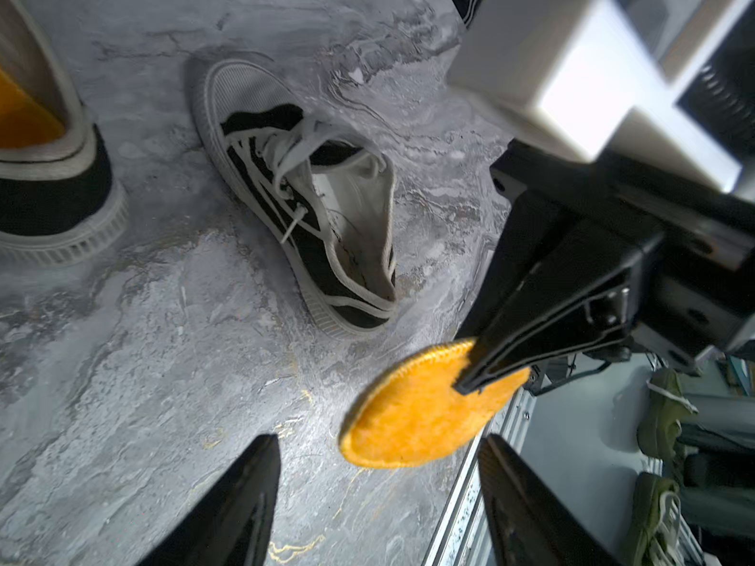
Q: If the fuzzy orange insole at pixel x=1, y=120 were picked up and set down at the black white-laced sneaker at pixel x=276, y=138, which way would it have moved across the image: left or right?
A: right
Q: Would the gripper's fingertips be short of the fuzzy orange insole after a 7 cm push forward? Answer yes or no.
A: yes
Q: In the image, which vertical direction moves the gripper toward the fuzzy orange insole?
A: up
